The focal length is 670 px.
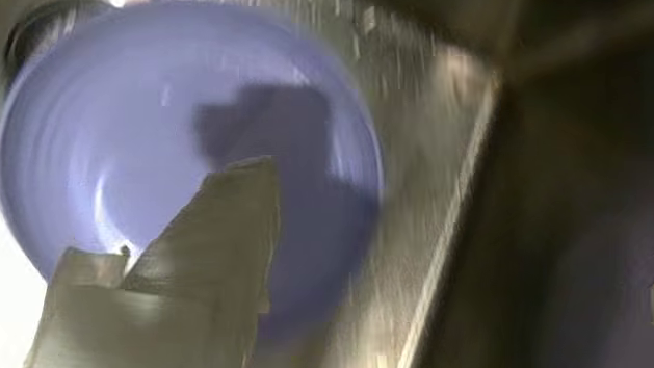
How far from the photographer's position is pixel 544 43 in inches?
17.06

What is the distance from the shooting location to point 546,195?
381 mm

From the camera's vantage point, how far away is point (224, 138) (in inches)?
16.21

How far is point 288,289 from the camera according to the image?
406 mm

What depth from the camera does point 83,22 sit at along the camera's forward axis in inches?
15.85

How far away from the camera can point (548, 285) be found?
346 millimetres

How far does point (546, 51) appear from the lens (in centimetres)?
43.4

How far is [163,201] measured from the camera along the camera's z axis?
399 mm

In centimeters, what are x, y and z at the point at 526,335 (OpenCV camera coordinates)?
(10.7, 8.1, 34.6)

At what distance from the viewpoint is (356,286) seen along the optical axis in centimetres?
42.7
